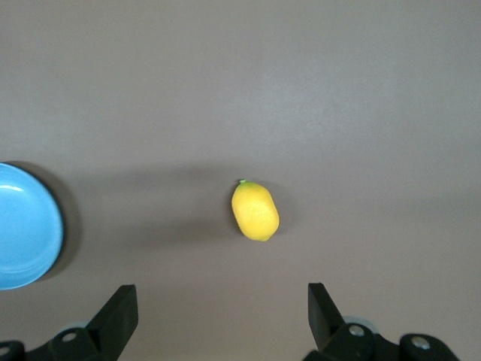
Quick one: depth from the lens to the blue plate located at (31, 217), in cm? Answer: approximately 45.0 cm
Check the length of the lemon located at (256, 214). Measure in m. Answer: approximately 0.092 m
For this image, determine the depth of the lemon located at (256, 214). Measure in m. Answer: approximately 0.395 m
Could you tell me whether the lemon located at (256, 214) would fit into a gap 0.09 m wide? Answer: yes
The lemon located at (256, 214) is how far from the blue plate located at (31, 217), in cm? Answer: approximately 35.4 cm
